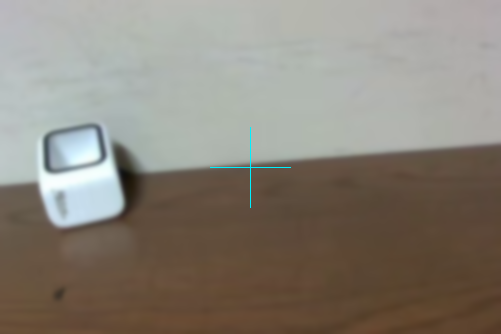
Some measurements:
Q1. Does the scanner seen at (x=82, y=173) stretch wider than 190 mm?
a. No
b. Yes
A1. a. No

